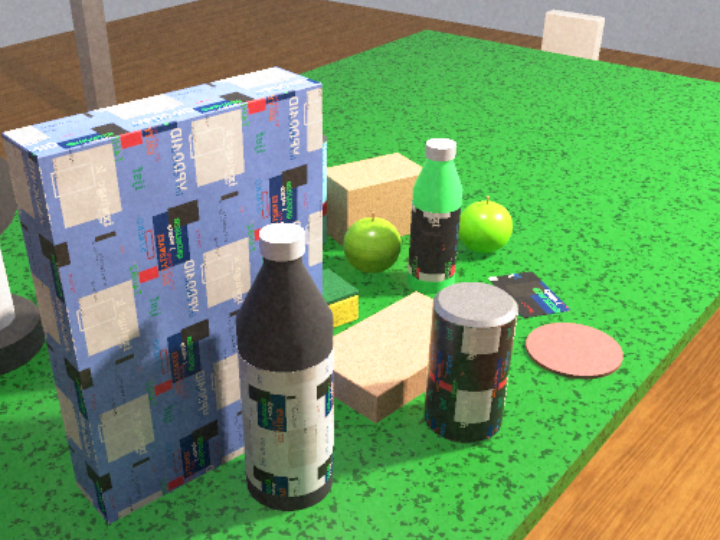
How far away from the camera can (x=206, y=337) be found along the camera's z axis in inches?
23.87

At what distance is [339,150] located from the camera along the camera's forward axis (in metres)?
1.274

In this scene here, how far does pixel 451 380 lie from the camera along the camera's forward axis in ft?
2.203

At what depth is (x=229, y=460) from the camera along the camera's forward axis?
2.211 ft

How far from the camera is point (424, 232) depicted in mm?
882

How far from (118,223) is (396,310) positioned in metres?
0.365

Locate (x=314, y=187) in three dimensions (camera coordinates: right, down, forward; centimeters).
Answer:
(-3.4, -6.0, 62.4)

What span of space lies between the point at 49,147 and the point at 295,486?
299 mm

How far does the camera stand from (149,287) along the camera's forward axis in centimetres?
55.4

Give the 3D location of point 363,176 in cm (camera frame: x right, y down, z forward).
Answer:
(0.4, -10.9, 99.3)

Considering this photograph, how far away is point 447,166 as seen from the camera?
85.6 cm

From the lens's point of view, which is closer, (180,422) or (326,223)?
(180,422)

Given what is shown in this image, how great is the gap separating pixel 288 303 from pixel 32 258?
169 mm

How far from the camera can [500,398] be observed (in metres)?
0.688

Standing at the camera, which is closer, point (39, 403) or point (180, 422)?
point (180, 422)

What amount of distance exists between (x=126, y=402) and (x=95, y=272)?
0.107m
